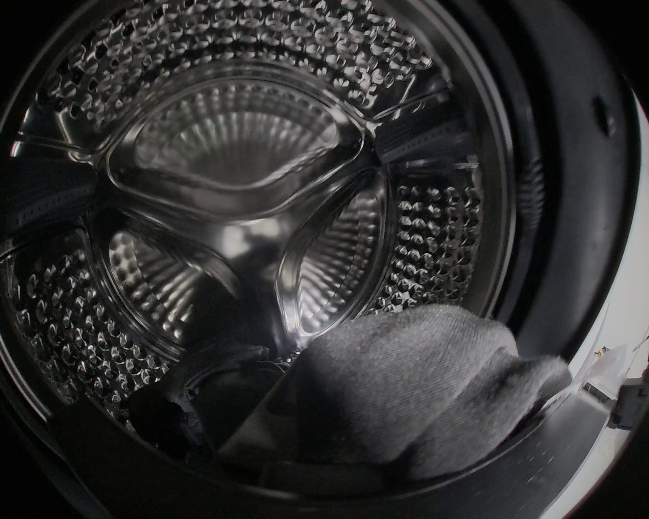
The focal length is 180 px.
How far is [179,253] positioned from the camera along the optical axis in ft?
0.597

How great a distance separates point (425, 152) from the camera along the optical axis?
0.186m

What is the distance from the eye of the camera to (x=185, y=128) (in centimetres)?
15.7

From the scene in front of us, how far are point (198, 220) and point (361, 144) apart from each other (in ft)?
0.874

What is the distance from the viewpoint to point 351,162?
25.8 centimetres

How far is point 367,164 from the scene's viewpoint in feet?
0.893

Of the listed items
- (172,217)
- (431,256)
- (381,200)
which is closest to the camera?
(172,217)

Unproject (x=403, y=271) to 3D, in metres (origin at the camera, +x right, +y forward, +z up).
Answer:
(0.149, 0.311, -0.022)

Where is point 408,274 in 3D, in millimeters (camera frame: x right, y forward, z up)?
(153, 299, -28)

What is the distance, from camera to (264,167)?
199 mm

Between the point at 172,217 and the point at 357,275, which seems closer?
the point at 172,217

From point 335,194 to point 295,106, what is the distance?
15.1 cm

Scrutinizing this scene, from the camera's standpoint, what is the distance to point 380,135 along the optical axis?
0.749 feet

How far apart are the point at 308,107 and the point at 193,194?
20.7cm

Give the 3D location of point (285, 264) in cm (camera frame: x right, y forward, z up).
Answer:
(-5.0, 23.1, -0.7)

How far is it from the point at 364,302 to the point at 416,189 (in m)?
0.244

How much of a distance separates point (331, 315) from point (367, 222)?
0.199 m

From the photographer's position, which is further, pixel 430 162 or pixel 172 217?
pixel 430 162

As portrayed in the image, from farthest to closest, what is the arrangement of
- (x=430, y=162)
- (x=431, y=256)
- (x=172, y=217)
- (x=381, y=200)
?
(x=381, y=200), (x=431, y=256), (x=430, y=162), (x=172, y=217)

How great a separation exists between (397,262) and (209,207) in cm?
32.4

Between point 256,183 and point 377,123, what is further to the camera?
point 377,123

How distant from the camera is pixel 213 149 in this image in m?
0.173

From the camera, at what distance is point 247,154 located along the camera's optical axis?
0.190 m
